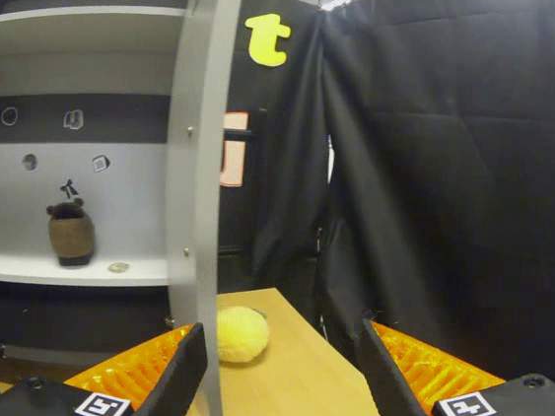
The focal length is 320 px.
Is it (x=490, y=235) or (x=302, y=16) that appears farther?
(x=302, y=16)

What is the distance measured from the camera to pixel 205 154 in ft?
0.58

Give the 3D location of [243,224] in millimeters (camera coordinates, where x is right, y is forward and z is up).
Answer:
(-133, 1238, -74)

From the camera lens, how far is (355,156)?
3.545 ft

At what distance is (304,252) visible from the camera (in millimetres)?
1261

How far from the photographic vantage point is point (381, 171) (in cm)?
99.8

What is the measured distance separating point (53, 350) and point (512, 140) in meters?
1.14

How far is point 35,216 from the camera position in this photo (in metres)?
0.57

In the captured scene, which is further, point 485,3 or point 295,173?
point 295,173

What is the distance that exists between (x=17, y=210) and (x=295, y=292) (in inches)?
41.77

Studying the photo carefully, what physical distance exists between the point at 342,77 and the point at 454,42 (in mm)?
507

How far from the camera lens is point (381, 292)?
0.94 m

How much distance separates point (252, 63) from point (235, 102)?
210 millimetres

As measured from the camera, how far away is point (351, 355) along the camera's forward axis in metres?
1.04

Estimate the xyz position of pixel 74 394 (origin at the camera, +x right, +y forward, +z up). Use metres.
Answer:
(-0.062, 0.064, -0.066)

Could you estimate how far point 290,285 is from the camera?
4.189 feet

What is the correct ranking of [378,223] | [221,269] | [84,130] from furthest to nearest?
[221,269] → [378,223] → [84,130]

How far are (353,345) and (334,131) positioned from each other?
0.93 metres

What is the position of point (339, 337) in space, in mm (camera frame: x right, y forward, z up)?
(236, 1100, -568)

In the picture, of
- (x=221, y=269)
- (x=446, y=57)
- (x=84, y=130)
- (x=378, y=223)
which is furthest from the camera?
(x=221, y=269)

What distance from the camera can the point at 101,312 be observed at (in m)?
0.59

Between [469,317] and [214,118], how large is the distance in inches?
34.46

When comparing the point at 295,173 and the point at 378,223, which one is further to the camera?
the point at 295,173
